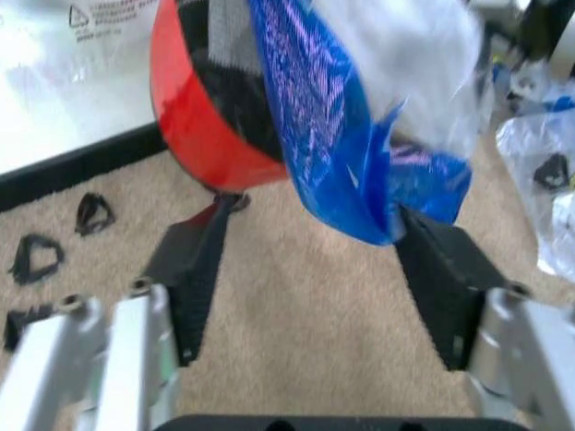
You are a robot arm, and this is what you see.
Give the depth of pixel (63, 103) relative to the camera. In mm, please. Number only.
402
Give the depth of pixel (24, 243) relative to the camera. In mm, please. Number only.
420
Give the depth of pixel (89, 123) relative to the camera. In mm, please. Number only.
436
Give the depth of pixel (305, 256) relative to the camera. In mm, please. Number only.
509
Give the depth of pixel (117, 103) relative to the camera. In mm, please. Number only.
437
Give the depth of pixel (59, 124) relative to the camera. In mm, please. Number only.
416
